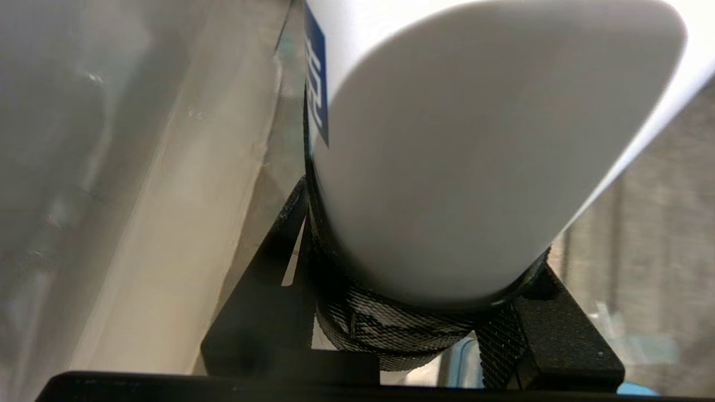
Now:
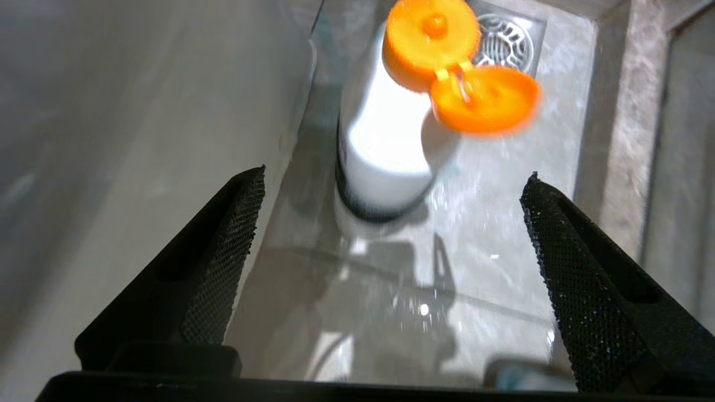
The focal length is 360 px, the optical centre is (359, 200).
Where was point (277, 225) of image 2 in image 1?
[250, 229]
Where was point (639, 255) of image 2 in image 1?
[566, 240]
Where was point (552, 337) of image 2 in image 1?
hidden
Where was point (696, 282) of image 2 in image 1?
[614, 260]
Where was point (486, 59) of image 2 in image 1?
hidden
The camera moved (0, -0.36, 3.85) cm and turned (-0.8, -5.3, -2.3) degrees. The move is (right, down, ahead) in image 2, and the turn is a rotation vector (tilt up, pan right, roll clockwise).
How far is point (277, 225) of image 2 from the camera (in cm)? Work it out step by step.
In image 1: (250, 229)
Lens distortion: small
With the camera's turn undone = (250, 229) rotated by (0.8, 5.3, 2.3) degrees = (285, 220)
Disparity in x = 285 - 277 = 8 px, too small to triangulate
Depth by eye ≈ 36.0 cm
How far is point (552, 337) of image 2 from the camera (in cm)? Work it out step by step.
In image 1: hidden, so can't triangulate
Depth by eye ≈ 35.7 cm
